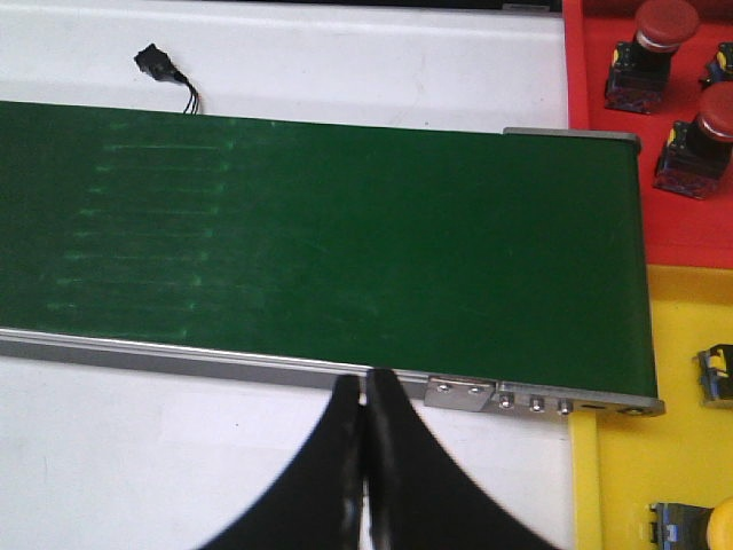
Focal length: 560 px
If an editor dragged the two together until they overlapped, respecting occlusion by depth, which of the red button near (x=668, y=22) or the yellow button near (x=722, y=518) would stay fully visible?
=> The yellow button
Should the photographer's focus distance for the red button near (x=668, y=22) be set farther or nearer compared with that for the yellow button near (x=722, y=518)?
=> Farther
